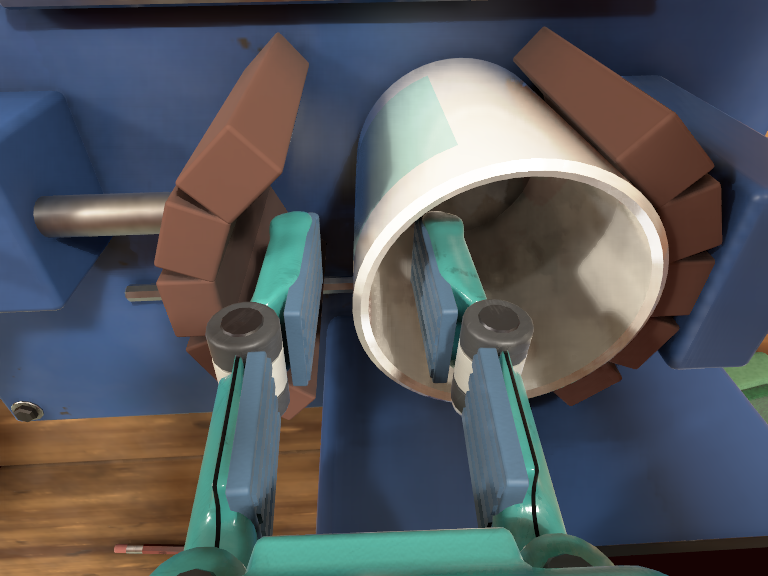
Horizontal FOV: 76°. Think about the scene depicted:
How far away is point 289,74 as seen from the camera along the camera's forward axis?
14.8 centimetres

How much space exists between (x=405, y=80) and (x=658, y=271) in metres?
0.10

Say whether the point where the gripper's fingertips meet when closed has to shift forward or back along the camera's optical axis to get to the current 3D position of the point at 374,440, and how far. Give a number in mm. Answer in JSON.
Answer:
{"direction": "forward", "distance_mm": 52}

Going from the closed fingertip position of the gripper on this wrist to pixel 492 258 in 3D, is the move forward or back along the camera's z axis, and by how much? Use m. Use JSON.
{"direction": "forward", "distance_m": 0.062}

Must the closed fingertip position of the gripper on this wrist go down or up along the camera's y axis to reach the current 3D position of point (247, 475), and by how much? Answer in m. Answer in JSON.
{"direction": "down", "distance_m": 0.032}

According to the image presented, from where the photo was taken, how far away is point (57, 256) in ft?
0.56

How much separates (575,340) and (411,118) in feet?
0.27

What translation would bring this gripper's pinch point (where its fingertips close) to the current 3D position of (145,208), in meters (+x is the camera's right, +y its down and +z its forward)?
(-0.073, -0.023, 0.023)

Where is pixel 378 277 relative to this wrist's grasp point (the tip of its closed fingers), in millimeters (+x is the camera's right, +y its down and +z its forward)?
(3, 0, 24)

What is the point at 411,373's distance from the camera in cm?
14.4

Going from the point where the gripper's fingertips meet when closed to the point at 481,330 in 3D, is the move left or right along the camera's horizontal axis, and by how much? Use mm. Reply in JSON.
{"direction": "right", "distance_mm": 24}

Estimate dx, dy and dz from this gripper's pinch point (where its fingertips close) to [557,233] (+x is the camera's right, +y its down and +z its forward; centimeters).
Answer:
(6.6, -1.6, 4.0)

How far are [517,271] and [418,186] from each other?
88 millimetres

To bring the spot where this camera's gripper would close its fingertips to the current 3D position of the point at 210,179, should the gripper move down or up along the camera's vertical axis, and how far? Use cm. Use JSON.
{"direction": "up", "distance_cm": 2.0}

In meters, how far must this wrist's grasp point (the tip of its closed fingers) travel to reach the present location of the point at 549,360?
0.06

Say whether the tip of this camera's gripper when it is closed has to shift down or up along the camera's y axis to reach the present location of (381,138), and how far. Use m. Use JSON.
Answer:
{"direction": "up", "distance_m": 0.042}

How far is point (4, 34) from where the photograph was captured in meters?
0.17

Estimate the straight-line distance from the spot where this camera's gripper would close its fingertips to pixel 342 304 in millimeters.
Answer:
113

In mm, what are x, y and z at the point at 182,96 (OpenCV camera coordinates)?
(-74, -71, 182)

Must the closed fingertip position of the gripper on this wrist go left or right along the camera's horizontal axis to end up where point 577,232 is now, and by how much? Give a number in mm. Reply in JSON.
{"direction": "right", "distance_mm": 69}
